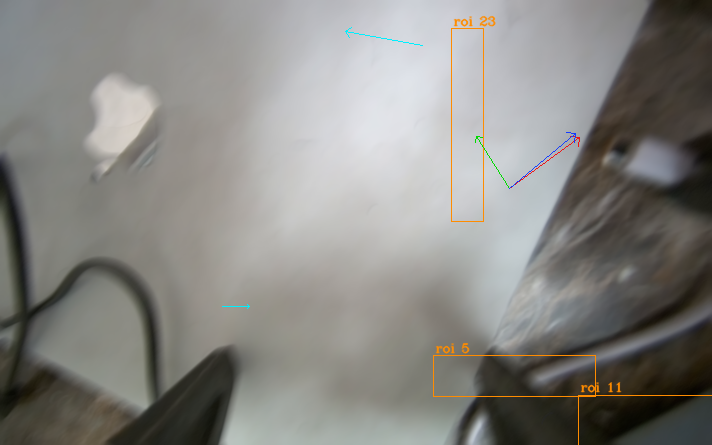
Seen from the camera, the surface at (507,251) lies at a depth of 8.3 centimeters.
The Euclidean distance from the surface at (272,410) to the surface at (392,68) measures 12.4 centimeters.
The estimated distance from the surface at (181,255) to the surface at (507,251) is 11.7 centimeters.
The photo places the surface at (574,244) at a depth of 9.5 centimeters.
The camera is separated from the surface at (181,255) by 9.4 centimeters.
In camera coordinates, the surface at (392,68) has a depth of 8.0 centimeters.
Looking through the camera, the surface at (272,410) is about 9.6 centimeters away.
